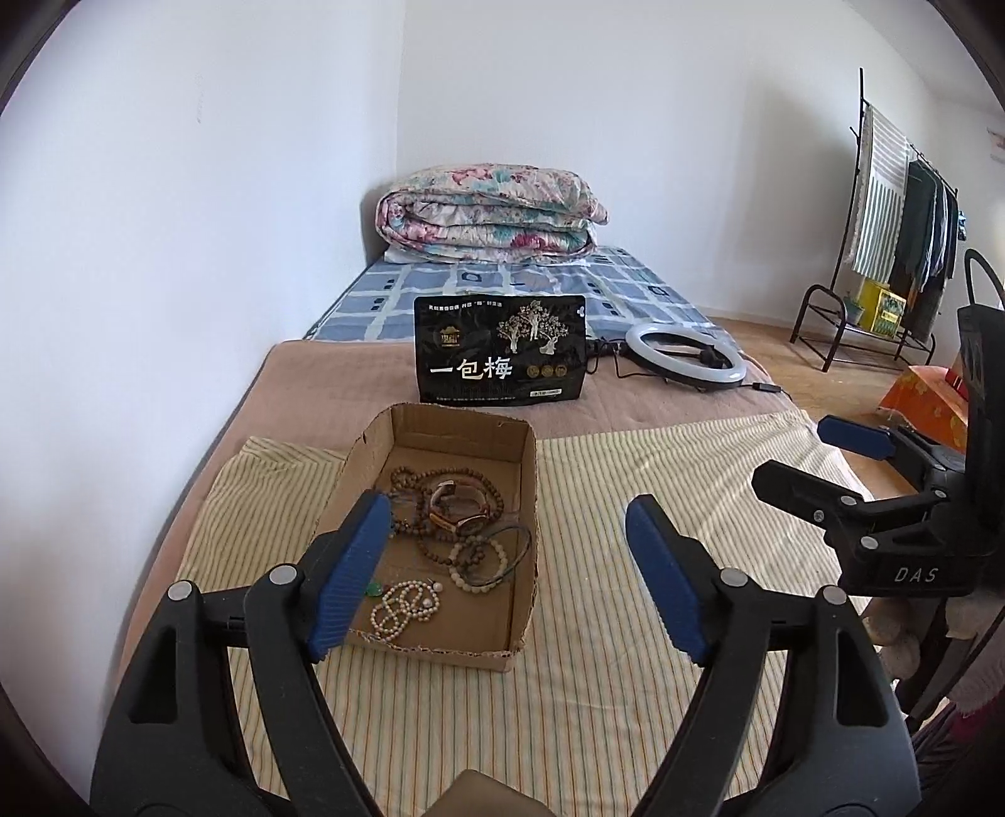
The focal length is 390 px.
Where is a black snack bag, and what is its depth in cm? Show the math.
Position in the image: (483, 350)
Edge pixels: (415, 350), (584, 348)
Apparent size = √((584 − 415)² + (350 − 348)²) = 169 px
Actual size ≈ 23.3 cm
Distance from the camera = focal length × actual size ÷ apparent size = 390 × 23.3 ÷ 169 = 53.8 cm
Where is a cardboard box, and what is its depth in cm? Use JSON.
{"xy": [479, 631], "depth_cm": 27.5}
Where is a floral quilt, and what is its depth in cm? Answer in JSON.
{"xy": [500, 213], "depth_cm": 113.3}
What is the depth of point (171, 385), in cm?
34.3
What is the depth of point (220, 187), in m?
0.377
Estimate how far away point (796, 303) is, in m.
1.837
